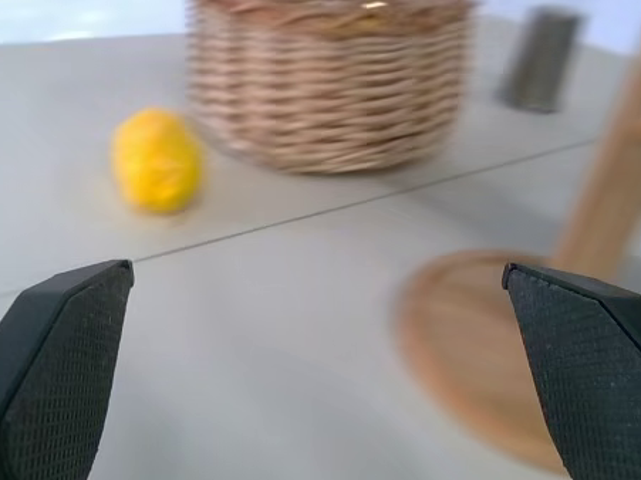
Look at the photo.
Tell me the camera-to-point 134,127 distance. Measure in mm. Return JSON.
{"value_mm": 307}
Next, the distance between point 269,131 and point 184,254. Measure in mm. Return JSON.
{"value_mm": 102}
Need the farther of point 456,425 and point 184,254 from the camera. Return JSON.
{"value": "point 184,254"}
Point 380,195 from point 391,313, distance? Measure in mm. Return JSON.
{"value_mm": 111}
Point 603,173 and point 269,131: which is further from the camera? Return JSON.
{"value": "point 269,131"}
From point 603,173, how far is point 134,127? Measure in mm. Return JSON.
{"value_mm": 233}
